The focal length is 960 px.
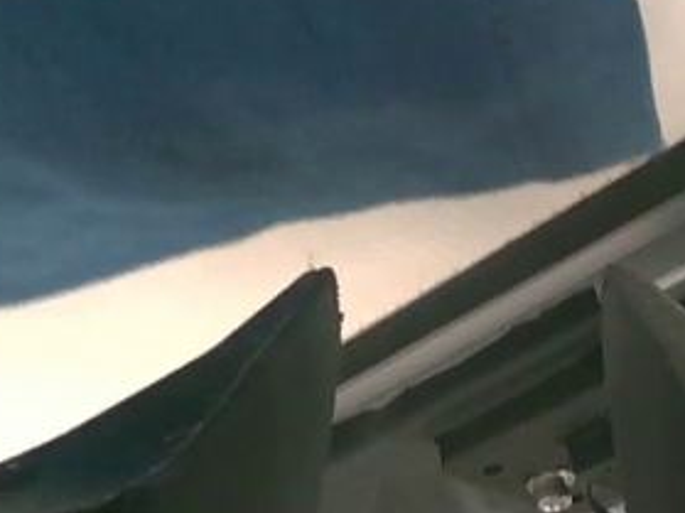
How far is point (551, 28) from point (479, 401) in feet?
0.408

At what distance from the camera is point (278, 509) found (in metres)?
0.105

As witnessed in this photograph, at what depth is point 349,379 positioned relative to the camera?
0.760ft

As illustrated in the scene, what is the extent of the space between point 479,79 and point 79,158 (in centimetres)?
6.2

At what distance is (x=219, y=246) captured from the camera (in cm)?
18.3

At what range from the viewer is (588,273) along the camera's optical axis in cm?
20.5

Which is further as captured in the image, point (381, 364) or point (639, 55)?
point (381, 364)

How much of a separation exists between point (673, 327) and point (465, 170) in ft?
0.203

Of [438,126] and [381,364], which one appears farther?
[381,364]

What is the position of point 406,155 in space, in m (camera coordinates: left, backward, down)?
(-0.011, -0.160, -0.017)

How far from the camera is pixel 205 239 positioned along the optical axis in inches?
6.91

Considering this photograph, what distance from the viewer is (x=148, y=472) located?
0.252ft

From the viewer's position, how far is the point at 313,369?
4.87 inches

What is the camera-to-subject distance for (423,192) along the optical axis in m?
0.170

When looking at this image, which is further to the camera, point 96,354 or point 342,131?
point 96,354

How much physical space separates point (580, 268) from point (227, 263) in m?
0.074

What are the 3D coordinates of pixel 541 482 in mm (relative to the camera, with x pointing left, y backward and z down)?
(-58, -280, 65)

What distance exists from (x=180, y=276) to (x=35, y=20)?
0.226 feet

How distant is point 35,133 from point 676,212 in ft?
0.401

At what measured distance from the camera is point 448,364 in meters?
0.229

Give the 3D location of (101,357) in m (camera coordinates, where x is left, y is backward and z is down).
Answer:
(0.050, -0.214, 0.020)
